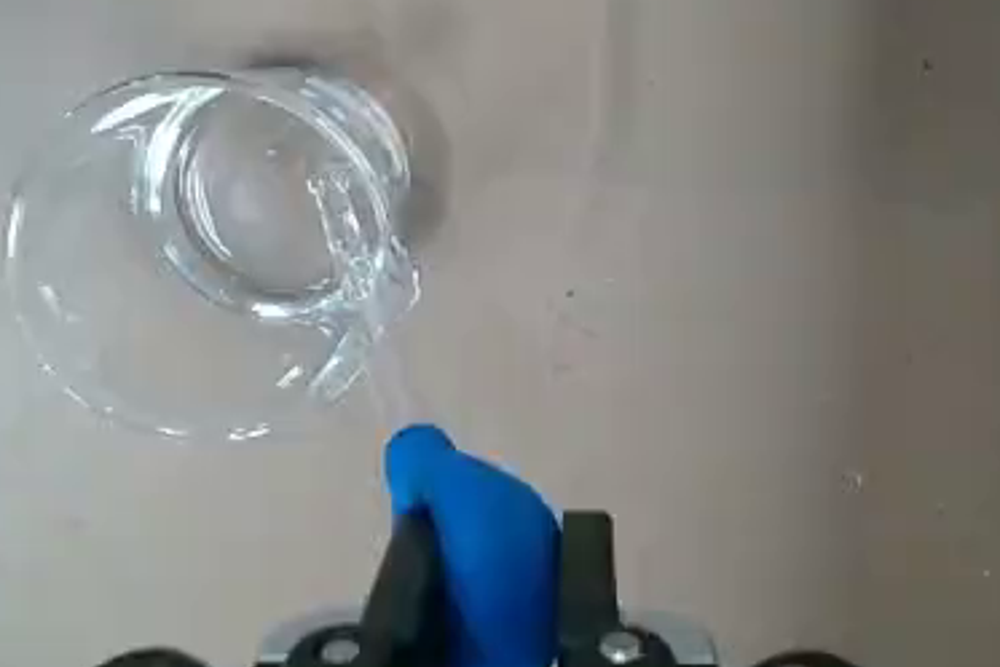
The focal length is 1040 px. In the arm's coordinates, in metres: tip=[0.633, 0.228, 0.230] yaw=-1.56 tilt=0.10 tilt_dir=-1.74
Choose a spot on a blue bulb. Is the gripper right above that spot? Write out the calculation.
Blue bulb: at (478, 582)
Spot straight below the gripper: (509, 560)
Error right in the image ≈ -0.005 m
Error up in the image ≈ 0.006 m (measured in the arm's xy plane; from this camera angle, the point appears below the landing spot)
Image right, in the arm's axes = (cos(yaw), sin(yaw)) = (cos(-1.56), sin(-1.56)) = (0.011, -1.000)
Image up, in the arm's axes = (-sin(yaw), cos(yaw)) = (1.000, 0.011)
Move = error right × image right + error up × image up = -0.005 × (0.011, -1.000) + 0.006 × (1.000, 0.011) = (0.006, 0.005) m
Target = tip + move = (0.633, 0.228) + (0.006, 0.005) = (0.639, 0.233) m
Length of the move = √(0.006² + 0.005²) = 0.008 m
Lined up (within 0.02 m)? 0.008 < 0.02, so yes
